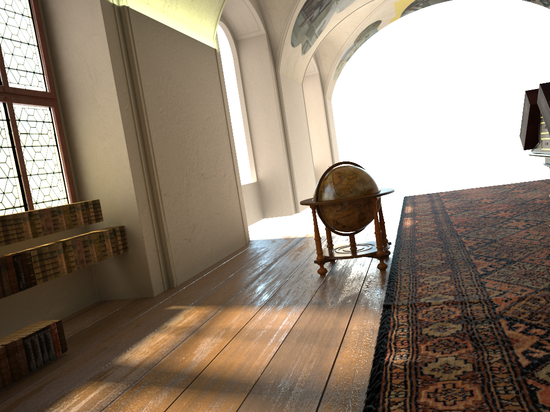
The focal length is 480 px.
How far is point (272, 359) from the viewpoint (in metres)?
3.84

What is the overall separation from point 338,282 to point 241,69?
9.63m

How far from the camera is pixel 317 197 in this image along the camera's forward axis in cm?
624

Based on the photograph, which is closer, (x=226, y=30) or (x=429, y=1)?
(x=226, y=30)

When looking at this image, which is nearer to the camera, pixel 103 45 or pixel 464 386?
pixel 464 386

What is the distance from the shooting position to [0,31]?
5656 mm

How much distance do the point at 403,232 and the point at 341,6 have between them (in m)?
10.5

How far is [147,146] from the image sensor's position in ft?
22.0

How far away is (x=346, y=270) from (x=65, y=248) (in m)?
3.49

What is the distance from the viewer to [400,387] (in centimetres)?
301

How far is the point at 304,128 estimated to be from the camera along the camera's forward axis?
16.4 m

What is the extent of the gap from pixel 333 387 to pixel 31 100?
16.7 ft

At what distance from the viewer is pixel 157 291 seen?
21.8ft

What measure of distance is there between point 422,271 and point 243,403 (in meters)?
3.21

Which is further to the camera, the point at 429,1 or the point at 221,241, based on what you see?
the point at 429,1

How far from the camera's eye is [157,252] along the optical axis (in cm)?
673

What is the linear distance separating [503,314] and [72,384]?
3.61 metres

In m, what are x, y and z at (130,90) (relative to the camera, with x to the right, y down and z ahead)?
(-1.98, -1.71, 6.52)

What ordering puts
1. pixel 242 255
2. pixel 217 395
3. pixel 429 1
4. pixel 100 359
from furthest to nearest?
pixel 429 1 > pixel 242 255 > pixel 100 359 > pixel 217 395

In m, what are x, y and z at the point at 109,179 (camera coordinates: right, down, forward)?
(-2.24, -0.48, 6.46)

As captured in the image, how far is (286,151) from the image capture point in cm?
1411

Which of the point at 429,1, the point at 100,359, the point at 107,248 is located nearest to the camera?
the point at 100,359

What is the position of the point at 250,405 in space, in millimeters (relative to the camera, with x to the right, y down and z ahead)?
(-160, 1249, 3121)
